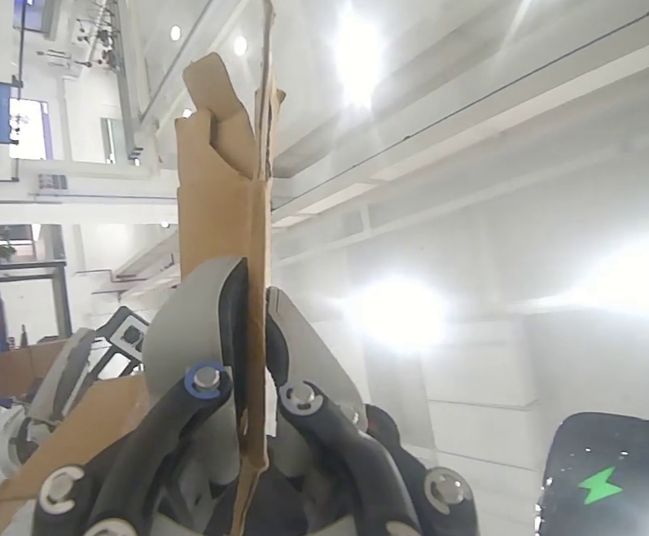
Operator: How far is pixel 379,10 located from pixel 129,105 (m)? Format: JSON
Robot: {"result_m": 3.77}
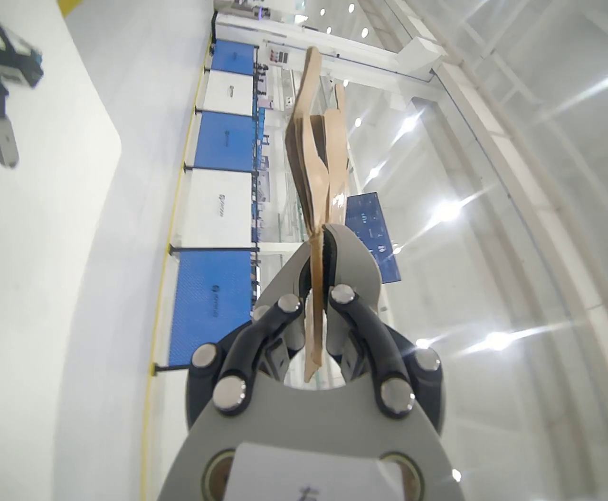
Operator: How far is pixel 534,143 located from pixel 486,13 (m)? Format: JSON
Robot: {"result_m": 2.02}
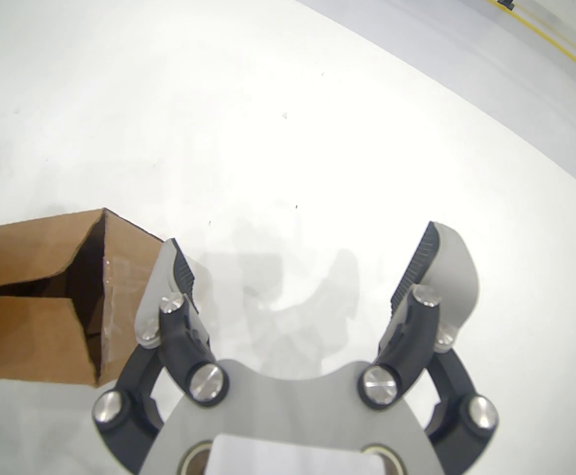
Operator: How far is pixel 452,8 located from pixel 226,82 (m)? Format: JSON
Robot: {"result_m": 2.30}
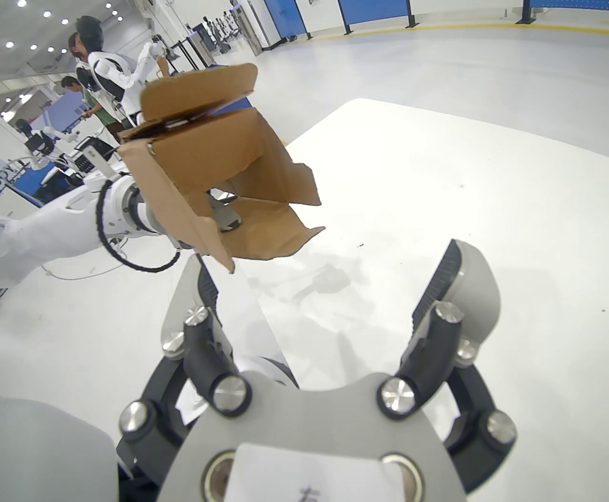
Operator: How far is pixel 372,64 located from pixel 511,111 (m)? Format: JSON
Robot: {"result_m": 1.84}
